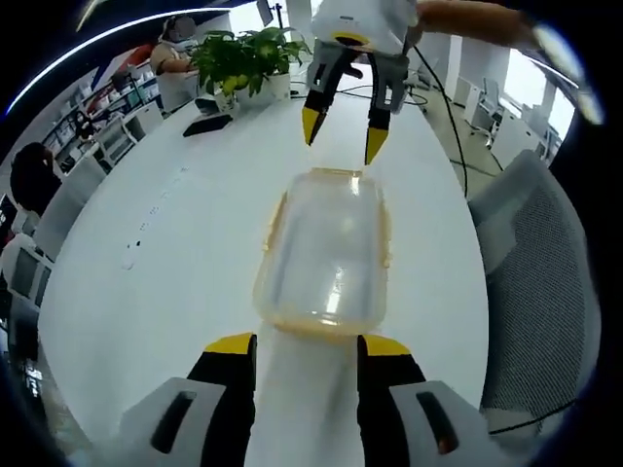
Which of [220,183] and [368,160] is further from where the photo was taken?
[220,183]

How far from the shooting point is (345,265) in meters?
0.25

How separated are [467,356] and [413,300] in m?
0.11

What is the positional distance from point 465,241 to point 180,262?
1.426ft

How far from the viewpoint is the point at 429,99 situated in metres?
2.78

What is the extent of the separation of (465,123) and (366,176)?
370.2 cm

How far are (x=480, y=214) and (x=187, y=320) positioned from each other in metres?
0.49

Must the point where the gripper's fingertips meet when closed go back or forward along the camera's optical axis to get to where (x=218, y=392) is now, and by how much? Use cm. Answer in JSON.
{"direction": "back", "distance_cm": 7.3}

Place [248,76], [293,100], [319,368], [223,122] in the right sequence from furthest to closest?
[293,100]
[223,122]
[248,76]
[319,368]

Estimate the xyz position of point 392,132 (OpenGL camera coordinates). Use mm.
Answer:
(206, 265, -429)

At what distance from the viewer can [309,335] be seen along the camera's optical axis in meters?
0.20

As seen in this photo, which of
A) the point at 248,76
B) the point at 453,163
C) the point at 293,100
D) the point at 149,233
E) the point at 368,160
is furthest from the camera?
the point at 453,163

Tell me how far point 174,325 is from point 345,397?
0.730ft

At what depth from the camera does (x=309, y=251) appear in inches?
10.25

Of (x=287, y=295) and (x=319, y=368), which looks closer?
(x=319, y=368)

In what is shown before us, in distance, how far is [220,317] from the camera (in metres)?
0.22

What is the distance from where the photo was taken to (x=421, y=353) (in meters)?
0.18

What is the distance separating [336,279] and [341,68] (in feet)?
0.79

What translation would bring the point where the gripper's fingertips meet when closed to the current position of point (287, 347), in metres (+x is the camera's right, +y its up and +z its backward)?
(-0.020, -0.063, -0.072)

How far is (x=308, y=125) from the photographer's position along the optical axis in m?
0.21

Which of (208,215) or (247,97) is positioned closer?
(208,215)

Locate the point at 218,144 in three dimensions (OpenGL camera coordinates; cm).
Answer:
(-23.1, 24.5, -45.0)

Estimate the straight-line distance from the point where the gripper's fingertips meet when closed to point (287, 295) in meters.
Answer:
0.11

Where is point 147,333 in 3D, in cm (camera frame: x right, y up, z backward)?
(-22.9, -13.1, -20.2)

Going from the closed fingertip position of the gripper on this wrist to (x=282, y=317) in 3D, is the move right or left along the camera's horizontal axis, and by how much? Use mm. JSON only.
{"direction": "left", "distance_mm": 26}

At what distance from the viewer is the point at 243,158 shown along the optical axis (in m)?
0.40

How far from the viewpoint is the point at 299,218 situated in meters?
0.29
